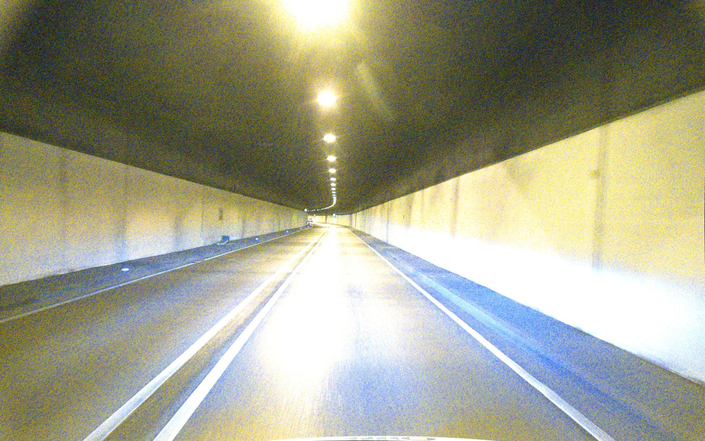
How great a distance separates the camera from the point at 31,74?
11.6 metres

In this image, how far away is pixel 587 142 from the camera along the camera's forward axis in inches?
324

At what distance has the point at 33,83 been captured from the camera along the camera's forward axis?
38.7 ft

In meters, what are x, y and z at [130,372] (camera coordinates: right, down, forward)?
(-2.32, 1.51, 6.04)

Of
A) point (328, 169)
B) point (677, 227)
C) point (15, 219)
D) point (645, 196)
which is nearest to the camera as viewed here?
point (677, 227)

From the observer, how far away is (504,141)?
40.7ft

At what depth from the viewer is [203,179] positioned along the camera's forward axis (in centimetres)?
2691

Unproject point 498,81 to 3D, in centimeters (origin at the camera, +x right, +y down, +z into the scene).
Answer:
(310, -287, 1316)

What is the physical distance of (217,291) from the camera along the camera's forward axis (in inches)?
507

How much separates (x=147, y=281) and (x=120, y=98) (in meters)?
5.12

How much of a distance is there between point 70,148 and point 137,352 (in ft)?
27.0

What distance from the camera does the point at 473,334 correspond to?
8499 mm

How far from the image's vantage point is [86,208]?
1447 cm

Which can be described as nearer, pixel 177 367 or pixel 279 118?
pixel 177 367

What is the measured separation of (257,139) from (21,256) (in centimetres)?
1482

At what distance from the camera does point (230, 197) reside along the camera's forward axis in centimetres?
3375

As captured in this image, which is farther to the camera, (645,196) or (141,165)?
(141,165)

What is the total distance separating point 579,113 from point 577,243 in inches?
69.9

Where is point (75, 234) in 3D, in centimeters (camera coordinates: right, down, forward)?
(-665, 39, 1394)

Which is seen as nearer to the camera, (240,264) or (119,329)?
(119,329)

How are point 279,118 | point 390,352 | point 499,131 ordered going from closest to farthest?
point 390,352 → point 499,131 → point 279,118

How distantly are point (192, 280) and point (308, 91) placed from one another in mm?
5665

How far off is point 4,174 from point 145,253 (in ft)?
27.8
